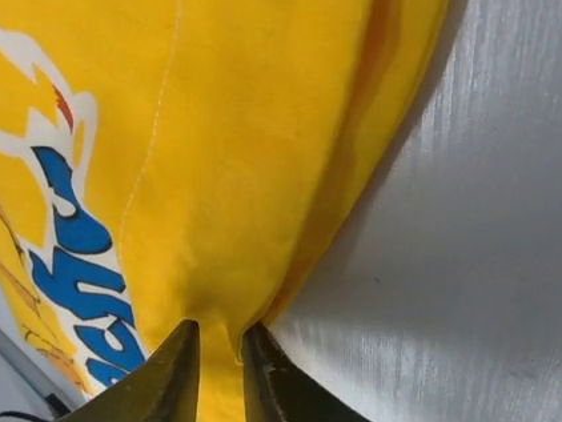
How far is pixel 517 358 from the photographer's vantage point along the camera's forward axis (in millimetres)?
90

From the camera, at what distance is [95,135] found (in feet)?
0.502

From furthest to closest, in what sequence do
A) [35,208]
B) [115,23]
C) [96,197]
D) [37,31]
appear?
[35,208] > [96,197] > [37,31] > [115,23]

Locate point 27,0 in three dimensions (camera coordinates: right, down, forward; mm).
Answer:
(-69, -57, 141)

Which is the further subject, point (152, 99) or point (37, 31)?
point (37, 31)

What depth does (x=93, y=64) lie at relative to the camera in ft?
0.445

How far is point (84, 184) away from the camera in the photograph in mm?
174

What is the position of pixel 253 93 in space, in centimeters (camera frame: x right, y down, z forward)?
(-0.5, -2.2, 10.2)

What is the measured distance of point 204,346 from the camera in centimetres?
16.0

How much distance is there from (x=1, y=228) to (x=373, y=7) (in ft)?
0.806

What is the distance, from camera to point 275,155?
10.5 cm

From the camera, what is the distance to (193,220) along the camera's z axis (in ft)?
0.435

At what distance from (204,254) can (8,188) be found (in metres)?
0.137

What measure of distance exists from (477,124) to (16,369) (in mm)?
677

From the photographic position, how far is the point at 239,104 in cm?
10.6

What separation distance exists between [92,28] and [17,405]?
31.39 inches

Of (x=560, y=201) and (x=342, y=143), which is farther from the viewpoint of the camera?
(x=342, y=143)

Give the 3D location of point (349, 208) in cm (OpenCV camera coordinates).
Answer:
(1.3, 0.0, 10.1)

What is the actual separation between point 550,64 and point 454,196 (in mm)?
23

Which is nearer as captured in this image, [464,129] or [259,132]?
[464,129]

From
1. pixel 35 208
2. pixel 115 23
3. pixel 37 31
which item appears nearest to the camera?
pixel 115 23

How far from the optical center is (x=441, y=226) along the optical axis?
0.287ft
